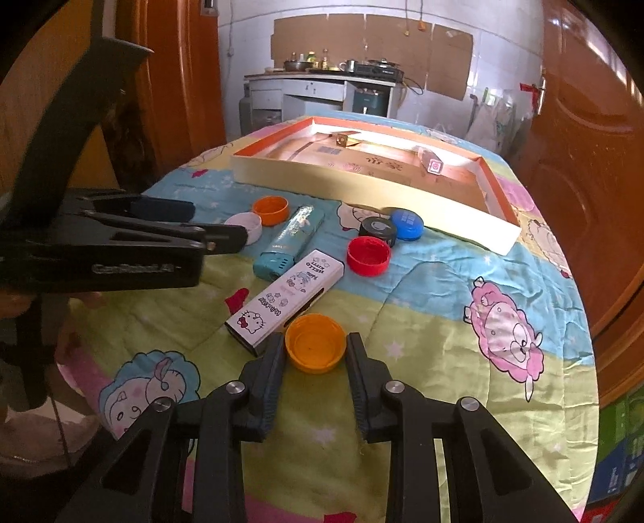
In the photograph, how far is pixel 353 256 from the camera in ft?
0.554

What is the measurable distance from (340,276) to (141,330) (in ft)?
0.444

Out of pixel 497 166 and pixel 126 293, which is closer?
pixel 126 293

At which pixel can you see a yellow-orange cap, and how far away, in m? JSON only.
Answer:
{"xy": [316, 348], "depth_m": 0.116}

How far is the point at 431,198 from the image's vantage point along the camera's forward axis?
18.6 centimetres

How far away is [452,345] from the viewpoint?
0.416ft

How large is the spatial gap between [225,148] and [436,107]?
1984 mm

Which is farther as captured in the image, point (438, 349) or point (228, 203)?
point (228, 203)

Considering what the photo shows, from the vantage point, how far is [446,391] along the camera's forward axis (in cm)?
10.8

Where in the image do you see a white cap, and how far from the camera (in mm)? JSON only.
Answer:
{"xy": [255, 229], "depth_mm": 182}

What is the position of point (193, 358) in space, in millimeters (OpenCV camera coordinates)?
(-69, 46, 120)

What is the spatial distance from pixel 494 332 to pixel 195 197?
0.294m

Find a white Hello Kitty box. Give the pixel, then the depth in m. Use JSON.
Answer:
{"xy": [285, 296], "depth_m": 0.139}

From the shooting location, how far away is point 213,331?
0.435ft

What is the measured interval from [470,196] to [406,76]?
6.547ft

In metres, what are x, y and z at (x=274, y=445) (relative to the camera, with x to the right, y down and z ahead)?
(-0.020, 0.077, 0.092)

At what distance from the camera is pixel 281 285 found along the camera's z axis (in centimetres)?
14.4

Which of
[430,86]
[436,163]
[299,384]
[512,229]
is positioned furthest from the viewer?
[430,86]

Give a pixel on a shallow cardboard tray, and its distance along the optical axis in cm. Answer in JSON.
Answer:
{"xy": [362, 177], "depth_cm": 20.0}

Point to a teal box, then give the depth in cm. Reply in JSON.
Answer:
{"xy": [288, 241], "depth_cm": 17.3}

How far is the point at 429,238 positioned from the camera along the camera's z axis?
19.1 cm

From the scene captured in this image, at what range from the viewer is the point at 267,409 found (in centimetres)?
6.8
